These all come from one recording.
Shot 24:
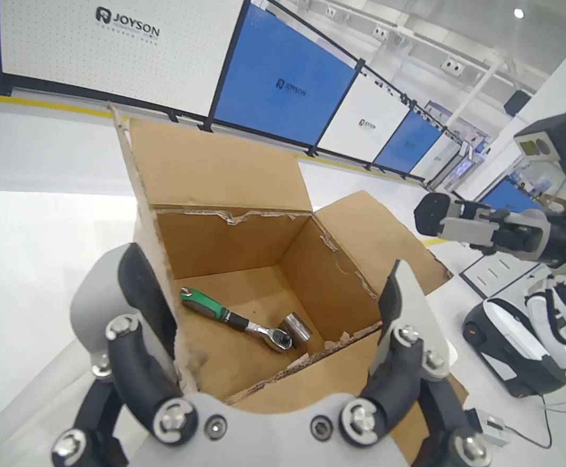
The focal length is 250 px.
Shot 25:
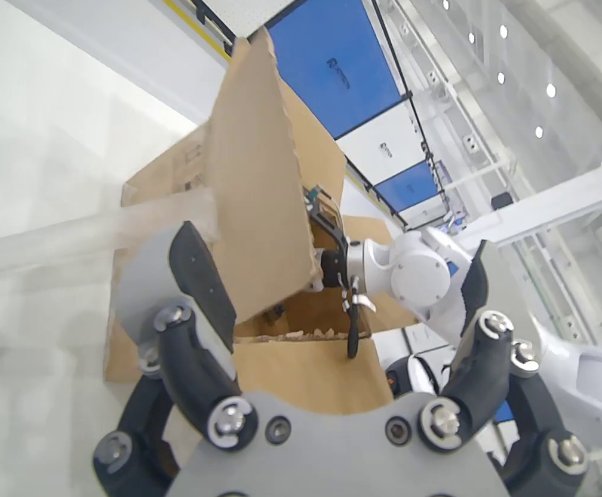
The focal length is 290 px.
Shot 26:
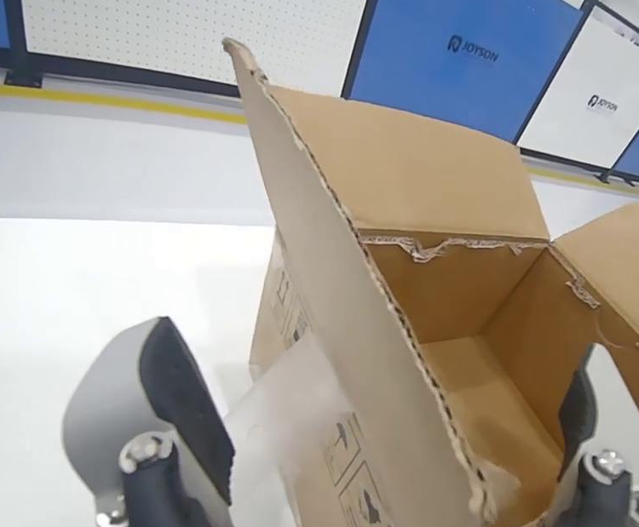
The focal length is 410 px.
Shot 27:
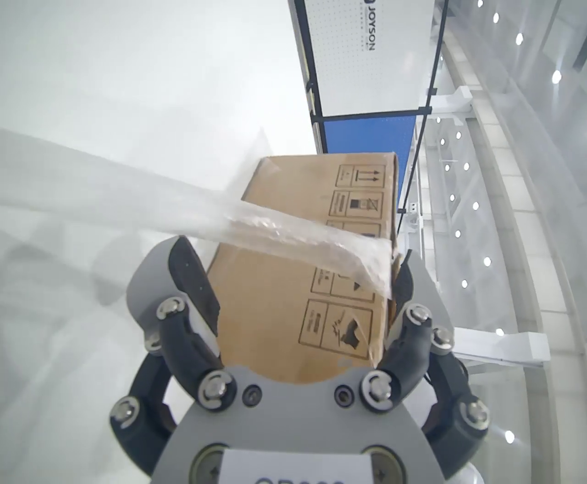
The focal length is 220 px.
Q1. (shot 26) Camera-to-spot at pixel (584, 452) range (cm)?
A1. ~7 cm.

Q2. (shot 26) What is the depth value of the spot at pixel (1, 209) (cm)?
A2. ~140 cm.

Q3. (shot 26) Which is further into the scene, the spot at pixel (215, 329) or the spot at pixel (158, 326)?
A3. The spot at pixel (215, 329).

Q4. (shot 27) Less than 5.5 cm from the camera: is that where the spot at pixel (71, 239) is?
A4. No.

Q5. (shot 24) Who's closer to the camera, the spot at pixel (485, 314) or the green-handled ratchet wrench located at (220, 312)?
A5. The green-handled ratchet wrench located at (220, 312).

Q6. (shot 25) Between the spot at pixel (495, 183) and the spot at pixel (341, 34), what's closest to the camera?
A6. The spot at pixel (341, 34).

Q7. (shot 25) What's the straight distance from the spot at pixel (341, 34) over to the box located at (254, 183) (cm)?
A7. ~259 cm.

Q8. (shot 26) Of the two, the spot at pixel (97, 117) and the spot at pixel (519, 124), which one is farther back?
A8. The spot at pixel (519, 124).

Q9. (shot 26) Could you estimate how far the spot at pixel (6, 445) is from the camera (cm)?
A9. ~29 cm.

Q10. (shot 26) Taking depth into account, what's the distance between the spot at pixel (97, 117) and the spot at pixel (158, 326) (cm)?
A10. ~215 cm.

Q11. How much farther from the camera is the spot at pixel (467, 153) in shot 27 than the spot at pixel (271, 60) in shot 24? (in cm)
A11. 397 cm.

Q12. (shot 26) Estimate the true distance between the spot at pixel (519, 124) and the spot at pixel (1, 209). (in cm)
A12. ~295 cm.

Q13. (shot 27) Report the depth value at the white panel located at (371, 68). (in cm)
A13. ~181 cm.

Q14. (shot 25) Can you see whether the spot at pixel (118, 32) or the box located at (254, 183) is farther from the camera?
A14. The spot at pixel (118, 32).

